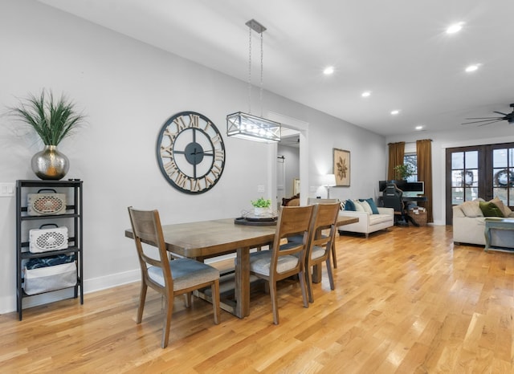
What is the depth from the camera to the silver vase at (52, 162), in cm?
227.0
